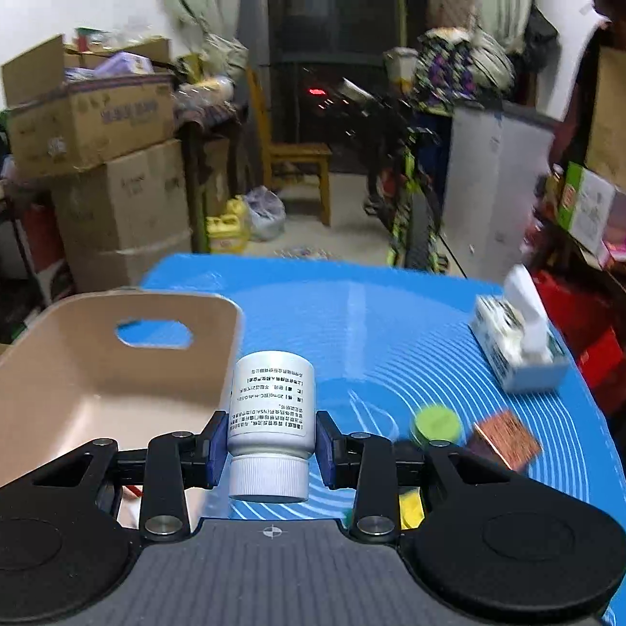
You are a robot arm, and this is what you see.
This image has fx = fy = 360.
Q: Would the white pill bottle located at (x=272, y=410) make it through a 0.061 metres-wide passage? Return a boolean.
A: true
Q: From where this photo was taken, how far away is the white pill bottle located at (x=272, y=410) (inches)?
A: Close to 4.8 inches.
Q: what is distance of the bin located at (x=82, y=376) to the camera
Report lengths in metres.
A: Roughly 0.354 metres from the viewpoint.
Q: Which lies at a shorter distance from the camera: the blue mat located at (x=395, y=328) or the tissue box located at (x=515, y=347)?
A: Going with the tissue box.
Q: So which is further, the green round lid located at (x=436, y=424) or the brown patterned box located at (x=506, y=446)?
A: The more distant is the green round lid.
